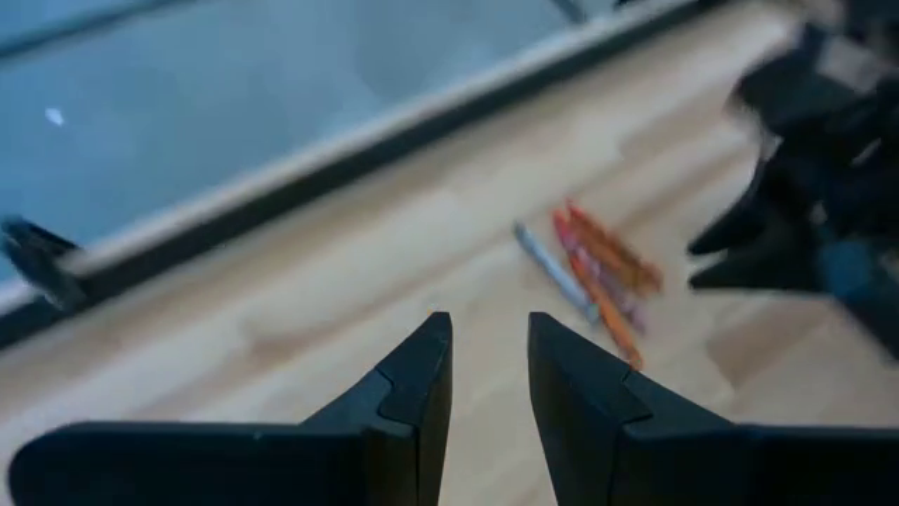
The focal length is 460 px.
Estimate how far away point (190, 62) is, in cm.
140.8
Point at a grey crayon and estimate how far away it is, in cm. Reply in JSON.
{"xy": [566, 283], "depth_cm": 33.5}
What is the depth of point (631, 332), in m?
0.33
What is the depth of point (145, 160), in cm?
128.8
